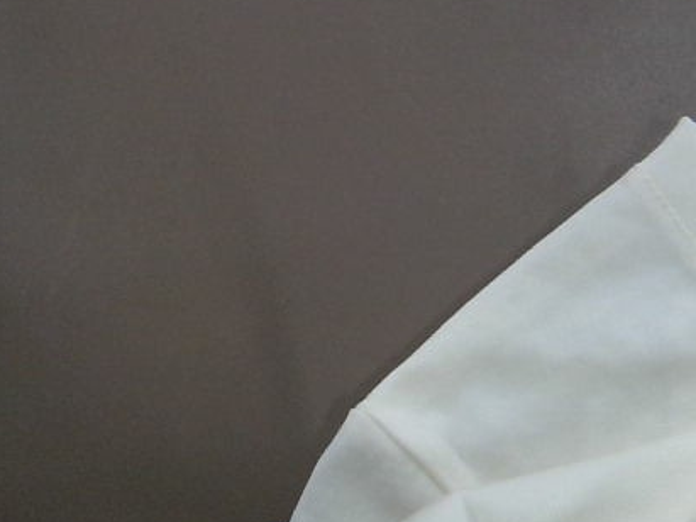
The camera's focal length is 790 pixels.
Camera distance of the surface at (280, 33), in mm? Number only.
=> 258
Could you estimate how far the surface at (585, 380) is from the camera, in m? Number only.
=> 0.221
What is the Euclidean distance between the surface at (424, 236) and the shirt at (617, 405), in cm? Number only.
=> 7.2
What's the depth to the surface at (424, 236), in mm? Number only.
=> 237
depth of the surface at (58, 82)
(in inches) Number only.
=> 10.1
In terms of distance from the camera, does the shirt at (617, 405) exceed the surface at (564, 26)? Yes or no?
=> no
